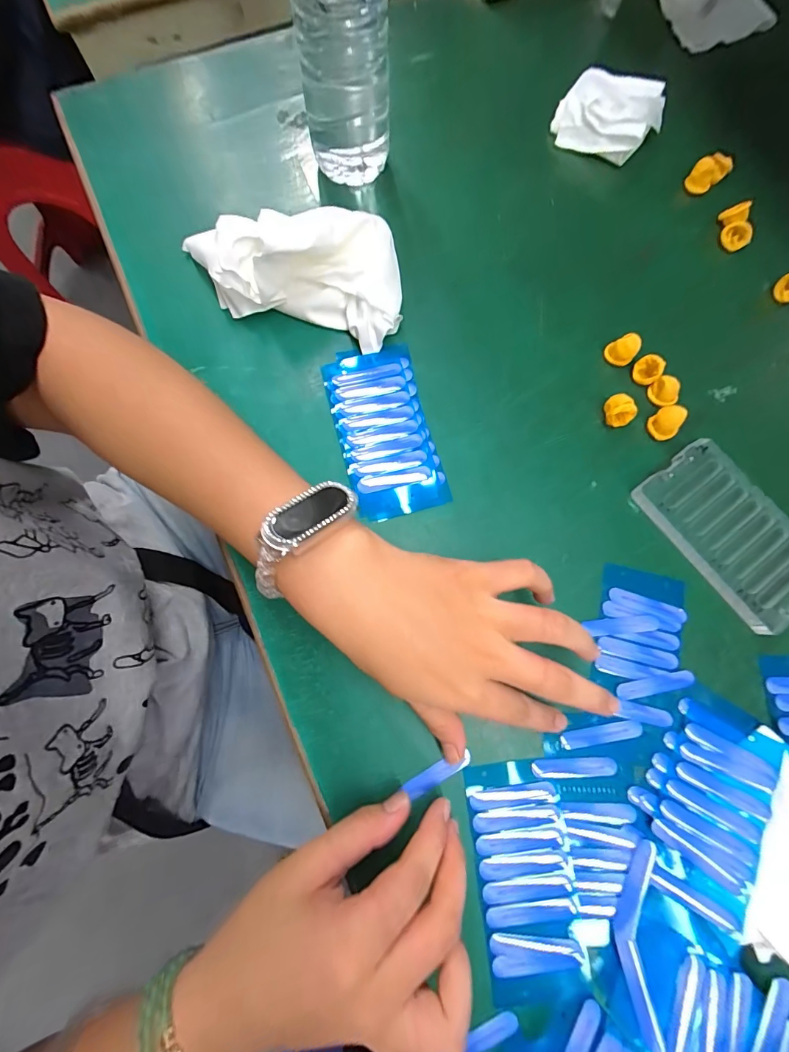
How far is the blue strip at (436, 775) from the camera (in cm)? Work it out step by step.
Edge pixels: (406, 794), (470, 753)
True size ≈ 4.6 cm
Size in the image = √((470 − 406)² + (794 − 753)²) = 76 px
Focal length ≈ 410 px
Depth = focal length × true size / size in the image = 410 × 4.6 / 76 = 24.8 cm
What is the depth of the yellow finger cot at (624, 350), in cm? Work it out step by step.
Edge pixels: (604, 360), (642, 340)
True size ≈ 3.1 cm
Size in the image = √((642 − 604)² + (360 − 340)²) = 43 px
Depth = focal length × true size / size in the image = 410 × 3.1 / 43 = 29.6 cm
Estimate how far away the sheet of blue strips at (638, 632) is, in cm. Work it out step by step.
Edge pixels: (638, 570), (638, 702)
True size ≈ 8.5 cm
Size in the image = 702 − 570 = 132 px
Depth = focal length × true size / size in the image = 410 × 8.5 / 132 = 26.4 cm
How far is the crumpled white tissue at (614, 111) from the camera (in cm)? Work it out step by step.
Edge pixels: (559, 101), (659, 132)
True size ≈ 9.0 cm
Size in the image = √((659 − 559)² + (132 − 101)²) = 105 px
Depth = focal length × true size / size in the image = 410 × 9.0 / 105 = 35.1 cm
